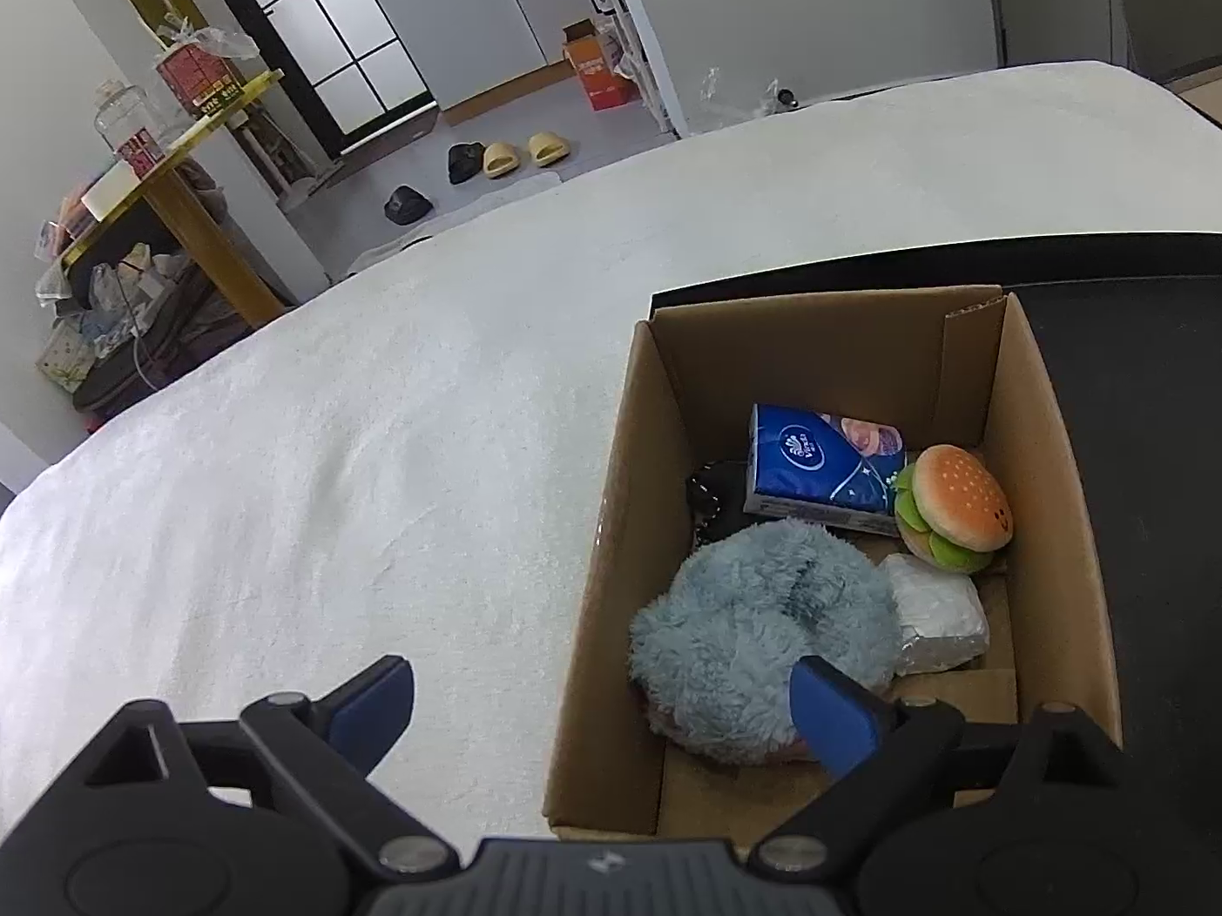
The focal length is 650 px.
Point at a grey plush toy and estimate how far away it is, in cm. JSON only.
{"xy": [773, 596], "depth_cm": 19.0}
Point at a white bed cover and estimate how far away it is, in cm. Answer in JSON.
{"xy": [381, 474], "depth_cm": 41.4}
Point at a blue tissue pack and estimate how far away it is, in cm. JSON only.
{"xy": [812, 466], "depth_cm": 23.7}
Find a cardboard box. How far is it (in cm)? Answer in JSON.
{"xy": [584, 49], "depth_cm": 155.7}
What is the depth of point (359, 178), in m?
2.244
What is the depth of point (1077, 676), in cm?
13.5
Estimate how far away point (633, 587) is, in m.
0.208
